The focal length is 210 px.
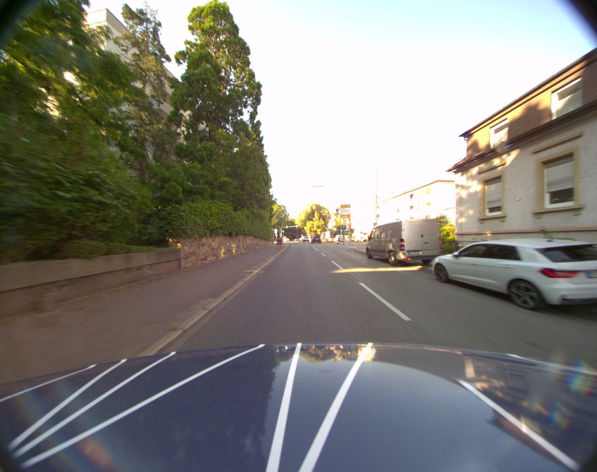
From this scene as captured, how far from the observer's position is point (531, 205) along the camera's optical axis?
9.19 m

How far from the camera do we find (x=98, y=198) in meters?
4.73

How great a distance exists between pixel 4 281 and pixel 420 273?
38.8 ft

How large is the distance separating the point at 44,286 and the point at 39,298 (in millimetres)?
238

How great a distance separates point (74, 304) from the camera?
4.58 m

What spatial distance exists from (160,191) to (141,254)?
24.9 feet

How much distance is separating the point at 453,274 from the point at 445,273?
41 cm

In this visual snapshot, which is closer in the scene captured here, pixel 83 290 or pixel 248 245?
pixel 83 290

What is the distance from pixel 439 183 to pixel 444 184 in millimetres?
1177

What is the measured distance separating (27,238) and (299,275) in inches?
280

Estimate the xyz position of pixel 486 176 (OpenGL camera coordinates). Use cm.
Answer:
(1019, 335, -1142)

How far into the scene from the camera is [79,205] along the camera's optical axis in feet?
14.1

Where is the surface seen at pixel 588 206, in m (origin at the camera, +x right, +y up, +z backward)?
(10.13, 1.11, -7.35)

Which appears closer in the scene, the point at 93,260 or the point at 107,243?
the point at 93,260

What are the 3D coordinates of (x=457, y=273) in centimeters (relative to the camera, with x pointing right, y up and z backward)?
(470, -105, -625)

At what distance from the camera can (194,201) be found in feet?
41.0

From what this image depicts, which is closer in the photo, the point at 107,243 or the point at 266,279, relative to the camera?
the point at 107,243

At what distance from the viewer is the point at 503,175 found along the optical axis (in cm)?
1046

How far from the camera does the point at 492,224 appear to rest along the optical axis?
1116cm

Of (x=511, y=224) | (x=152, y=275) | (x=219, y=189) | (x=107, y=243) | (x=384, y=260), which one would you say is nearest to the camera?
(x=107, y=243)

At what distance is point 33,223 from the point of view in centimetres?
398

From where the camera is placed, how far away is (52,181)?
3.88 m

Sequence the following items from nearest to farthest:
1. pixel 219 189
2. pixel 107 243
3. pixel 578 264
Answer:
pixel 578 264
pixel 107 243
pixel 219 189
